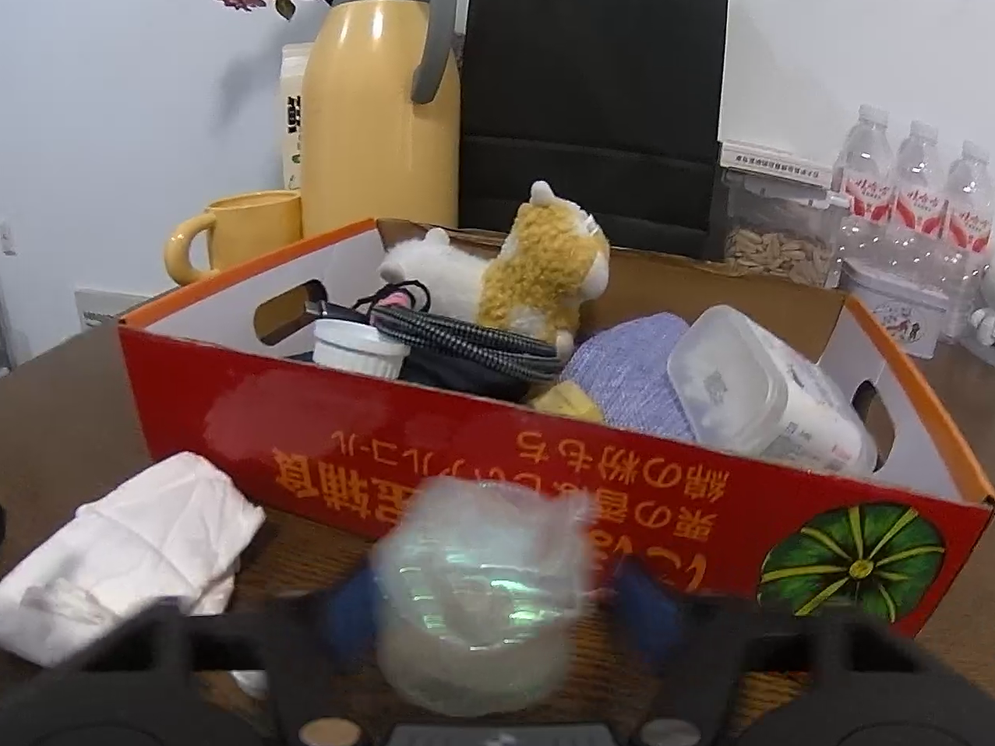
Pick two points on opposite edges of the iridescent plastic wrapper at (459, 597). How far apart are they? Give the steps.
True size ≈ 4.0 cm
Opposite edges: (380, 589), (580, 610)
Size in the image = √((580 - 380)² + (610 - 589)²) = 201 px
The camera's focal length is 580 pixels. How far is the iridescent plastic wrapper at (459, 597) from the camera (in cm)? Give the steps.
Distance from the camera = focal length · true size / size in the image = 580 · 4.0 / 201 = 11.5 cm
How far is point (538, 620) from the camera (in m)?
0.110
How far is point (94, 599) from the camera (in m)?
0.148
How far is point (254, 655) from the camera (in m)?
0.077
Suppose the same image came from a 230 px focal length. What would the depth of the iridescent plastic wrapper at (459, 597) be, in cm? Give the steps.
Distance from the camera = focal length · true size / size in the image = 230 · 4.0 / 201 = 4.6 cm
